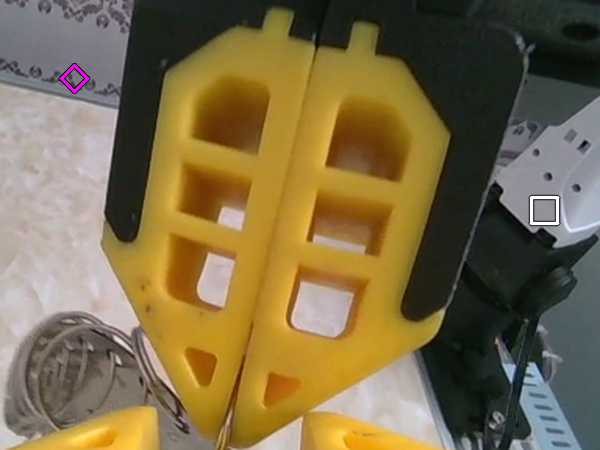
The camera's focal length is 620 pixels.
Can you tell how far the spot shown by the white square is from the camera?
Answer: 431 millimetres.
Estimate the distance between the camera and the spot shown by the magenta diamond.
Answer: 667 millimetres.
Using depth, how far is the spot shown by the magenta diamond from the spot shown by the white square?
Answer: 503 millimetres.
